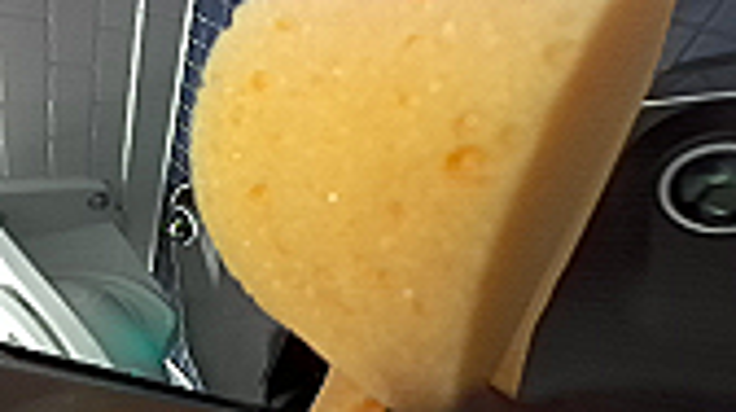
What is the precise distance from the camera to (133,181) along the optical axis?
0.976m

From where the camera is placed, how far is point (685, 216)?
0.230m

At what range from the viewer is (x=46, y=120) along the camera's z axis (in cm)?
75.4

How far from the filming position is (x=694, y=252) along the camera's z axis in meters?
0.234

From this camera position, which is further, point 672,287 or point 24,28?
point 24,28

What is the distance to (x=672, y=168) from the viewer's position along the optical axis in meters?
0.226

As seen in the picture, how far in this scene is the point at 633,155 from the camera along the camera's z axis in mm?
238

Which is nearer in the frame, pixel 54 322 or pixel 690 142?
pixel 690 142

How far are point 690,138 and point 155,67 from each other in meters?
0.954

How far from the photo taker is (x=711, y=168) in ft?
0.710

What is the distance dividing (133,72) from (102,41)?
8.5 centimetres

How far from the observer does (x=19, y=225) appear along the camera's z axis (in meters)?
0.802

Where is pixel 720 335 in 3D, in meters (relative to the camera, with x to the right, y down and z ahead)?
(0.221, 0.077, 0.232)

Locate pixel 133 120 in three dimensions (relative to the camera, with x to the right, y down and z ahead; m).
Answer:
(-0.522, -0.207, 0.888)

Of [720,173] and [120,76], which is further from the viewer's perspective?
[120,76]

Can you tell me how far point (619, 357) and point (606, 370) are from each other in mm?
13

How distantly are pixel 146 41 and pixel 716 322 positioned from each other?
0.988 meters
